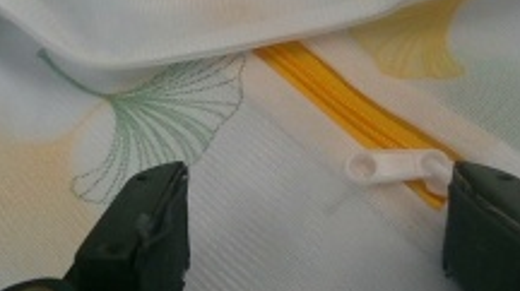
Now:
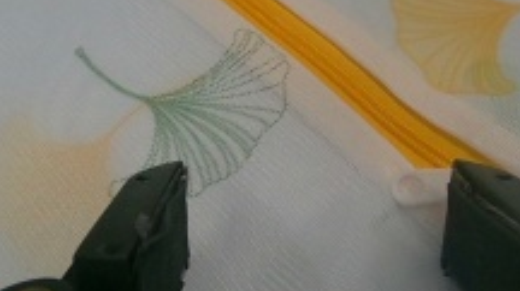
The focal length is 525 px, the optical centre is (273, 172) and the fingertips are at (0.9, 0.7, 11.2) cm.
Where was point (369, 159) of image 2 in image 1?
[321, 144]
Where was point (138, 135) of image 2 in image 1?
[99, 132]
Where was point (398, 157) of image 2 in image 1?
[349, 141]
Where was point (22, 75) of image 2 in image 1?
out of view
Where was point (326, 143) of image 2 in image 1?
[281, 131]
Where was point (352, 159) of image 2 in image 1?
[307, 146]
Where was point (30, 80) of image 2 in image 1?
out of view
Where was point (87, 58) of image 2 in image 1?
[49, 59]
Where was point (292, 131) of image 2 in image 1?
[248, 121]
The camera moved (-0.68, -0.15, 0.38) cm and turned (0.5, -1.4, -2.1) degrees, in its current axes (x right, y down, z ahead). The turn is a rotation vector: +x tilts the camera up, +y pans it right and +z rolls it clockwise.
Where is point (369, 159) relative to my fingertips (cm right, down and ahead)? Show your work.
Match in image 1: (321, 144)
Lens distortion: small
With the camera's turn undone = (321, 144) rotated by (-0.5, 1.4, 2.1) degrees = (335, 151)
Parallax in x = 335 - 369 = -34 px
Pixels from centre = 335 - 273 = 62 px
Depth = (focal length × move right - pixels from centre × move ahead) / parallax = (525 × (-0.68) - 62 × 0.38) / (-34) = (-357 - 23.56) / (-34) = -380.56 / (-34) = 11.2 cm
Right of the camera = (x - centre x) × depth / focal length = (369 - 273) × 11.2 / 525 = 2.0 cm
Down from the camera = (y - centre y) × depth / focal length = (159 - 172) × 11.2 / 525 = -0.3 cm
From the fingertips = (right, down, depth) - fingertips = (2.0, -0.3, 11.2) - (0.9, 0.7, 11.2) = (1.1, -1.0, 0.0) cm
Would the fingertips close on that exact spot? yes
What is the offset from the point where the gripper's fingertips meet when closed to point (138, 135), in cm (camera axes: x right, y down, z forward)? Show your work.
Match in image 1: (99, 132)
Lens distortion: small
With the camera's turn undone = (99, 132) rotated by (-0.5, 1.4, 2.1) degrees = (115, 131)
Parallax in x = 115 - 138 = -23 px
Pixels from centre = 115 - 273 = -158 px
Depth = (focal length × move right - pixels from centre × move ahead) / parallax = (525 × (-0.68) - (-158) × 0.38) / (-23) = (-357 - (-60.04)) / (-23) = -296.96 / (-23) = 12.9 cm
Right of the camera = (x - centre x) × depth / focal length = (138 - 273) × 12.9 / 525 = -3.3 cm
Down from the camera = (y - centre y) × depth / focal length = (135 - 172) × 12.9 / 525 = -0.9 cm
From the fingertips = (right, down, depth) - fingertips = (-3.3, -0.9, 12.9) - (0.9, 0.7, 11.2) = (-4.2, -1.6, 1.7) cm
Would the fingertips close on that exact spot? no
